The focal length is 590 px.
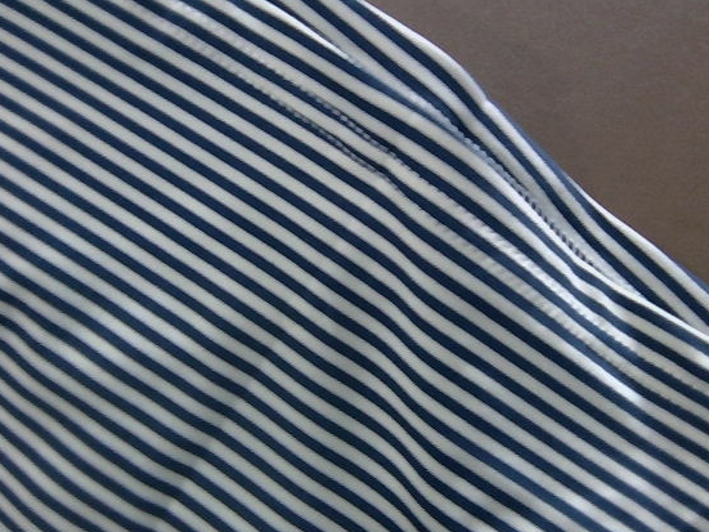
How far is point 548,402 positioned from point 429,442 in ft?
0.11

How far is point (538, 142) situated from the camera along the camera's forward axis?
0.544 ft

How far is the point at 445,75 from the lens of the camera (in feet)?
0.55

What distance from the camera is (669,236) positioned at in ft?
0.53

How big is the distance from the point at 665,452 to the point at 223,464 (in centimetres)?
11.8

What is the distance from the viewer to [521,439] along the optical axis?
156mm

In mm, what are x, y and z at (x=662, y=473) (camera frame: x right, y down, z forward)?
(81, 55, 154)

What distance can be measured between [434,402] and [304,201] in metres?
0.07

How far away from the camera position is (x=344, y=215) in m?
0.17

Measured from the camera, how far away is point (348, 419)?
0.529 feet

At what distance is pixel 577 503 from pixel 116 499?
0.12 metres

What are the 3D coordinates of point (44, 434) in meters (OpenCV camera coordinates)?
(-0.082, 0.045, 0.158)

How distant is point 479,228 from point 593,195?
0.112 ft

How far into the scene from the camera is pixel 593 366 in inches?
6.16

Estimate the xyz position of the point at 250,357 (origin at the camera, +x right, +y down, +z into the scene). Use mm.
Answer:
(-28, 25, 163)

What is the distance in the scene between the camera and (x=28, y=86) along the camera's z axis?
0.17 meters

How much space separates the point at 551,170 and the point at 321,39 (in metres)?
0.07

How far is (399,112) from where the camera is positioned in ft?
0.54
